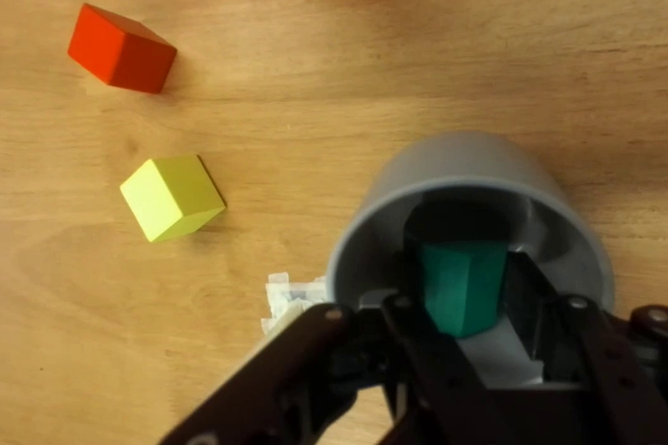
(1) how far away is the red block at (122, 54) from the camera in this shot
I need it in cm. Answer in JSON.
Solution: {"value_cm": 22.5}
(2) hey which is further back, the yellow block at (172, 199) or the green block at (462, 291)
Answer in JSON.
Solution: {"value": "yellow block"}
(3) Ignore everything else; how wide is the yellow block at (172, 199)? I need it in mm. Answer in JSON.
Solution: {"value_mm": 42}
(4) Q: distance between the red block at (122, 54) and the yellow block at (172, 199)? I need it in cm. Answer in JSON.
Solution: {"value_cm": 7.4}
